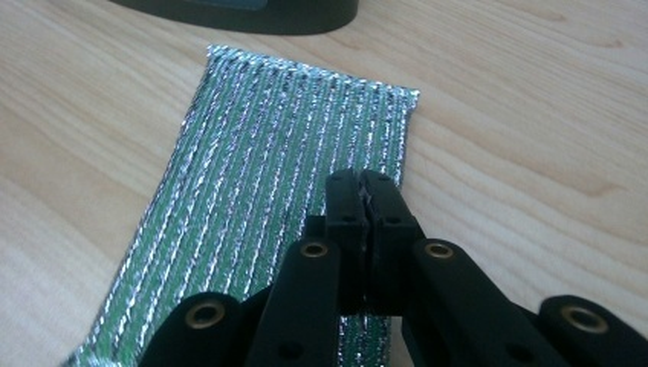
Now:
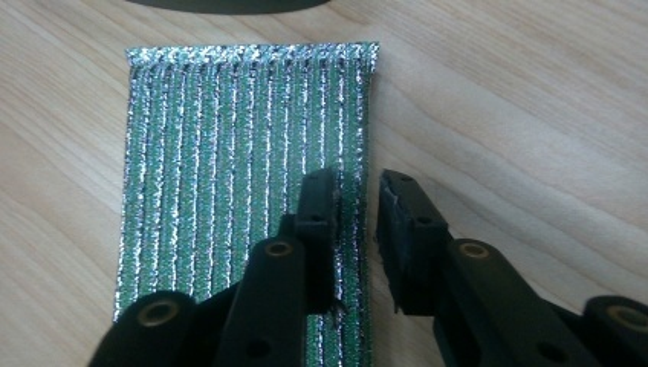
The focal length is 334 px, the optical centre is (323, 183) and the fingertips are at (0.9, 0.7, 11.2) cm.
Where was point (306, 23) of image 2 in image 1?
[311, 45]
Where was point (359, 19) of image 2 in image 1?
[351, 45]
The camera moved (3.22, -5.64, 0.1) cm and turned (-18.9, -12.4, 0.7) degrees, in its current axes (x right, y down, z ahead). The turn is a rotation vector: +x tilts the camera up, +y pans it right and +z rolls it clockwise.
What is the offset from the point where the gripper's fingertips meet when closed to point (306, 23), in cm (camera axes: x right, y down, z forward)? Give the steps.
Same point in image 1: (311, 45)
Lens distortion: small
With the camera's turn undone = (311, 45) rotated by (18.9, 12.4, -0.7) degrees = (388, -116)
Shift in y = -116 - 23 = -139 px
Pixels from centre = -116 - 183 = -299 px
Depth = (focal length × move down - pixels from centre × move ahead) / shift = (334 × (-5.64) - (-299) × 0.1) / (-139) = (-1883.76 - (-29.9)) / (-139) = -1853.86 / (-139) = 13.3 cm
Right of the camera = (x - centre x) × depth / focal length = (306 - 323) × 13.3 / 334 = -0.7 cm
Down from the camera = (y - centre y) × depth / focal length = (23 - 183) × 13.3 / 334 = -6.4 cm
Offset = (right, down, depth) - fingertips = (-0.7, -6.4, 13.3) - (0.9, 0.7, 11.2) = (-1.6, -7.1, 2.1) cm
Between the fingers? no
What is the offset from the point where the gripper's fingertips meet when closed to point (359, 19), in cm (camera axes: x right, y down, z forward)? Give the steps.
Same point in image 1: (351, 45)
Lens distortion: small
With the camera's turn undone = (351, 45) rotated by (18.9, 12.4, -0.7) degrees = (440, -124)
Shift in y = -124 - 19 = -143 px
Pixels from centre = -124 - 183 = -307 px
Depth = (focal length × move down - pixels from centre × move ahead) / shift = (334 × (-5.64) - (-307) × 0.1) / (-143) = (-1883.76 - (-30.7)) / (-143) = -1853.06 / (-143) = 13.0 cm
Right of the camera = (x - centre x) × depth / focal length = (359 - 323) × 13.0 / 334 = 1.4 cm
Down from the camera = (y - centre y) × depth / focal length = (19 - 183) × 13.0 / 334 = -6.4 cm
Offset = (right, down, depth) - fingertips = (1.4, -6.4, 13.0) - (0.9, 0.7, 11.2) = (0.5, -7.1, 1.8) cm
Between the fingers? no
